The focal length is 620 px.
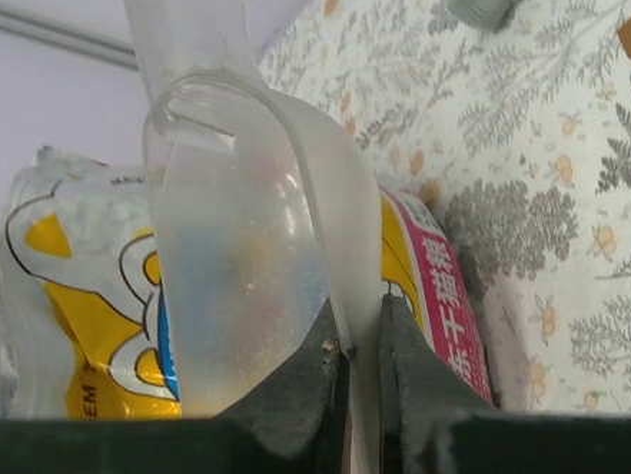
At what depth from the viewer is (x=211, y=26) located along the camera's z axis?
0.157m

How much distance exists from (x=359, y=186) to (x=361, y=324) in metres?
0.034

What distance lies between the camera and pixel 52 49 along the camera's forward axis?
922mm

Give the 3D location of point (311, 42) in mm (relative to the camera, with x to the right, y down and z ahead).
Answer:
(-4, -248, 791)

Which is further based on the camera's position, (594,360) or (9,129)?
(9,129)

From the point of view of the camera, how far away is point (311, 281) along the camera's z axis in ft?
0.465

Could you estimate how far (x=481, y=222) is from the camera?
443 mm

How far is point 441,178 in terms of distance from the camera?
498 millimetres

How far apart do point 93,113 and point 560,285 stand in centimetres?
75.8

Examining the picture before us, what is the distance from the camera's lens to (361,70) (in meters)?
0.657

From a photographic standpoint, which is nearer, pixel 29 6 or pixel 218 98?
pixel 218 98

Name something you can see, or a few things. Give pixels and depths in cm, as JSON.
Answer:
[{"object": "scoop", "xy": [232, 242], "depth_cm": 15.7}]

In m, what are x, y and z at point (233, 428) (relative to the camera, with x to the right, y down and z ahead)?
(-0.004, 0.010, 0.034)

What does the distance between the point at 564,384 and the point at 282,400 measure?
0.315m

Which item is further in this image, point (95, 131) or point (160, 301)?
point (95, 131)

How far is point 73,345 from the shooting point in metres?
0.284

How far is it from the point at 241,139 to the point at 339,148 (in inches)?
0.97

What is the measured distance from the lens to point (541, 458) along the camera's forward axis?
3.1 cm
